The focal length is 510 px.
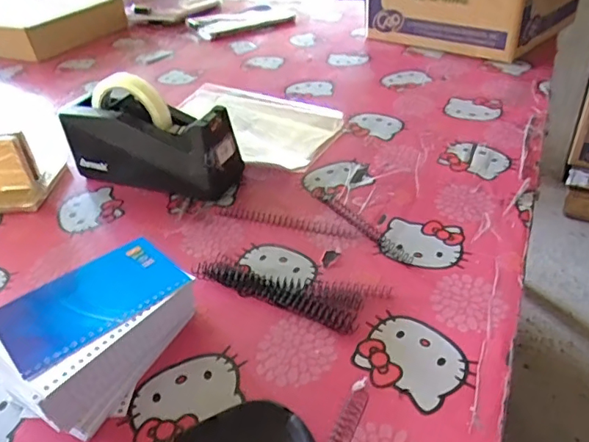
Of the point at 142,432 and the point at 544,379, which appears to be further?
the point at 544,379

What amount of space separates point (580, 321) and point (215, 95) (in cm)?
127.3

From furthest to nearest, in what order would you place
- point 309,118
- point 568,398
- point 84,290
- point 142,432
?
point 568,398 → point 309,118 → point 84,290 → point 142,432

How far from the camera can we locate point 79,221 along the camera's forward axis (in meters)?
0.57

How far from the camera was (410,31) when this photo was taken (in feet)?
3.11

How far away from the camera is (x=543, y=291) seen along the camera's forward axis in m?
1.58

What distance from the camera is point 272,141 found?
705mm

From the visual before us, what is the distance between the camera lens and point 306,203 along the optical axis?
561 mm

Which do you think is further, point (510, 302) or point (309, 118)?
point (309, 118)

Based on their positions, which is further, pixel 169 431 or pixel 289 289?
pixel 289 289

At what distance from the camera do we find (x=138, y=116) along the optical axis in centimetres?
57.6

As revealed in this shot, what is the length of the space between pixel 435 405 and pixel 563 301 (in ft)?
4.54

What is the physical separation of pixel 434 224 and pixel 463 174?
11.0 cm

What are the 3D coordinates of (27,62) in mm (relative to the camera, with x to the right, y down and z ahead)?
(-568, -338, 1075)

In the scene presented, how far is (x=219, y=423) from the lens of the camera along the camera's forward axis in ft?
1.11

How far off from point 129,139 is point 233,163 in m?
0.12

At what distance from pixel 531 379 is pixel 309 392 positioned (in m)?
1.18

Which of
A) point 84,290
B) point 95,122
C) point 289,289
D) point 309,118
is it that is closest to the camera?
point 84,290

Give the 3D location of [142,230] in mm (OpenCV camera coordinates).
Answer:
(-166, 11, 550)

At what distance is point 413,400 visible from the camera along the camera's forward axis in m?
0.37

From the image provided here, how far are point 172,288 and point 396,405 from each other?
7.39 inches

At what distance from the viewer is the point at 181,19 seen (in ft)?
4.00

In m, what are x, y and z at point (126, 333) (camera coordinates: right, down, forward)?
(-0.120, 0.081, 0.362)
